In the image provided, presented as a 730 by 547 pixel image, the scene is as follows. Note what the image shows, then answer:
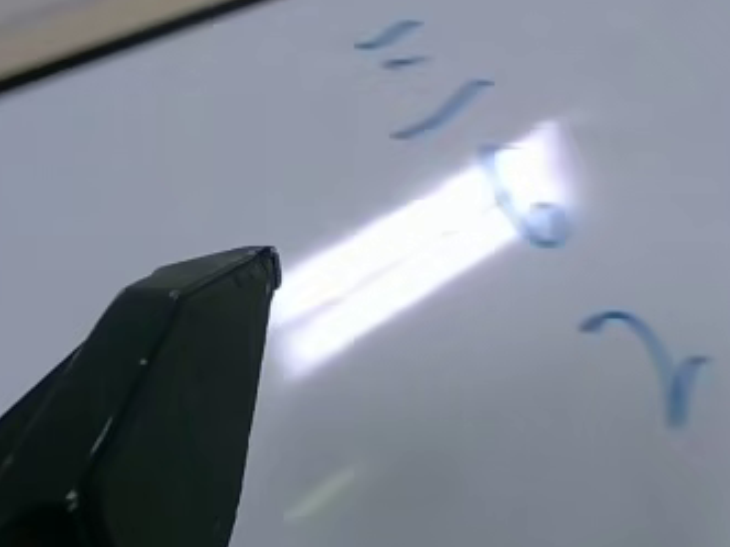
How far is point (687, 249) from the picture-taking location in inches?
9.09

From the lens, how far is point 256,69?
0.217 meters

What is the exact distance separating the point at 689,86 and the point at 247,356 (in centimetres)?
21.7

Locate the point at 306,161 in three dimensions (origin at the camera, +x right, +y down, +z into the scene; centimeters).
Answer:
(-1.4, -2.7, 21.3)

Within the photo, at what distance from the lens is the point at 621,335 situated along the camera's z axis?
0.694ft

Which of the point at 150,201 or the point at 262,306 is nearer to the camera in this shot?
the point at 262,306

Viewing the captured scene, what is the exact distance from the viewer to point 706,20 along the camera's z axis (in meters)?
0.285

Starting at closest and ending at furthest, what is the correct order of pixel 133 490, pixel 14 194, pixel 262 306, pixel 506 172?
pixel 133 490, pixel 262 306, pixel 14 194, pixel 506 172

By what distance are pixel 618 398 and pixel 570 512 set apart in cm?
3.0

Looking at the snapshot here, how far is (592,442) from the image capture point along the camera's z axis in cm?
19.8

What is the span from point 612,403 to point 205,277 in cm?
14.1

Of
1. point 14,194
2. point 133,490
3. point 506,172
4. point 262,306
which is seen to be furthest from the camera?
point 506,172

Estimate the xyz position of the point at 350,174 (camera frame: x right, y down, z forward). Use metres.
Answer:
(-0.003, -0.025, 0.216)

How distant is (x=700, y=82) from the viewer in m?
0.268

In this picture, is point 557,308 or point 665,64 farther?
point 665,64

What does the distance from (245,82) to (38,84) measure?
46 mm

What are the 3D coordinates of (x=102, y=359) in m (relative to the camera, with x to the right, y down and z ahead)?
(-0.021, 0.007, 0.073)

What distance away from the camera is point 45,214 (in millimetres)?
193

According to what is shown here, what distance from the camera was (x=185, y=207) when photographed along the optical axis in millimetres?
200

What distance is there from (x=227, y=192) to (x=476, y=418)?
3.01 inches

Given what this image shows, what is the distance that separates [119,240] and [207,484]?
0.119 m

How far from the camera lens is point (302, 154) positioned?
214 mm

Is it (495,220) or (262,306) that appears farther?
(495,220)
